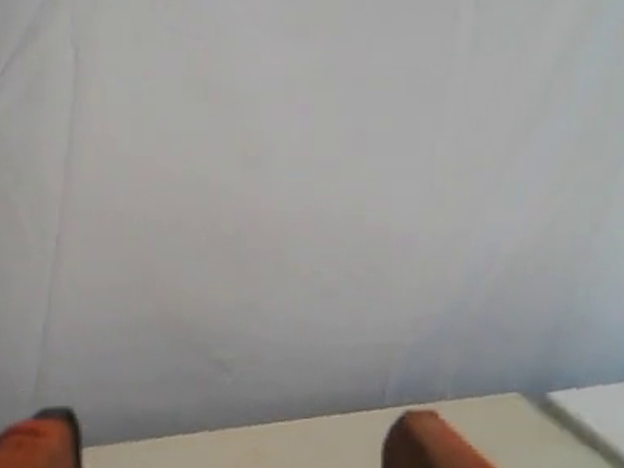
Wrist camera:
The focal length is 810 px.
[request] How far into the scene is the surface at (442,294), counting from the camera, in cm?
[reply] 100.7 cm
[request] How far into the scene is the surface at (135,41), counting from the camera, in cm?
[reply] 69.0 cm
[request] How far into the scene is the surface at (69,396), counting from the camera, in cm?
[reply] 80.8 cm
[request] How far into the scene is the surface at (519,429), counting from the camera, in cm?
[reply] 95.1 cm
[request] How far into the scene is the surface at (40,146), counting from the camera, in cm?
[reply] 68.6 cm
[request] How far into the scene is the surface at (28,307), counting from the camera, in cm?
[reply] 74.3 cm
